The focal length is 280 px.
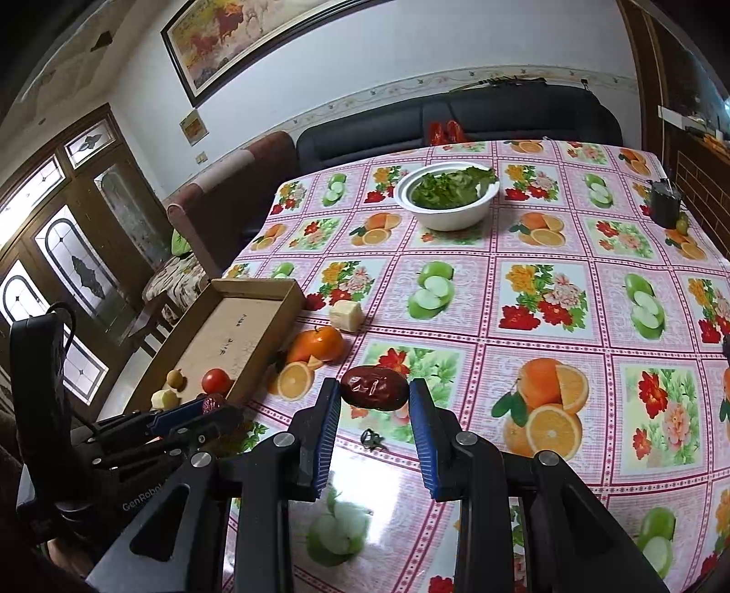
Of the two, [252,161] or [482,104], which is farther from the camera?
[252,161]

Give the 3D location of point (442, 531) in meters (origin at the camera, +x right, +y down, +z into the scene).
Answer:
(0.048, 0.149, 0.147)

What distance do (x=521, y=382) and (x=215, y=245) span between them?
151.1 cm

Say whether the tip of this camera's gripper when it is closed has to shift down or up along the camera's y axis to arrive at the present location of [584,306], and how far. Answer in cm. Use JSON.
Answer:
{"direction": "up", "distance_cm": 4.4}

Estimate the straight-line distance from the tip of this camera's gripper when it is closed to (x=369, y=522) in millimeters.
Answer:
123

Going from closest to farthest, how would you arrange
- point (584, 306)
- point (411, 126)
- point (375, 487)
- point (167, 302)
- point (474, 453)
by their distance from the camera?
point (474, 453), point (375, 487), point (584, 306), point (411, 126), point (167, 302)

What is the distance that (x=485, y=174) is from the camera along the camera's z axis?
322 mm

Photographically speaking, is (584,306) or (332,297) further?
(332,297)

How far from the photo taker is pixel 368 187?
1.635ft

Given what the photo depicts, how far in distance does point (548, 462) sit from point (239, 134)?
2.478m

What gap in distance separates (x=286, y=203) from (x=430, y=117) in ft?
3.393

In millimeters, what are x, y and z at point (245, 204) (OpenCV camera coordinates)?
(-728, -633, 1412)

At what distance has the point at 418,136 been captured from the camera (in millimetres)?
1223

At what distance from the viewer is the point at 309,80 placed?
4.279 feet

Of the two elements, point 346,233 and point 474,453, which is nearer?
point 474,453

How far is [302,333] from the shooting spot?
1.081 feet

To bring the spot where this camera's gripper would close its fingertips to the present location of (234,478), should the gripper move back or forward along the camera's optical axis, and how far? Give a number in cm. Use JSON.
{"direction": "back", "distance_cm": 6.8}

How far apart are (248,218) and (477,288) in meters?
1.527

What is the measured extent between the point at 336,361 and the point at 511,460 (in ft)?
0.763

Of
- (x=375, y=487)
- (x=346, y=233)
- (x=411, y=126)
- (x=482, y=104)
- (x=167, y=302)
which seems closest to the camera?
(x=375, y=487)

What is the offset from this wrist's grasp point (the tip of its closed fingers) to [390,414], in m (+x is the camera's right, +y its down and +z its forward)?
(0.014, 0.048, 0.097)

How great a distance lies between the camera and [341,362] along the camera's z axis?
28.2cm

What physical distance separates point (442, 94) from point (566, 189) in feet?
4.101

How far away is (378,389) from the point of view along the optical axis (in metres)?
0.116

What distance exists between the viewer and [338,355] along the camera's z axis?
0.279 metres

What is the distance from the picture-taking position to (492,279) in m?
0.287

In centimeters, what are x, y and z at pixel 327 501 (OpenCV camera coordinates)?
(-3.6, 14.9, 18.6)
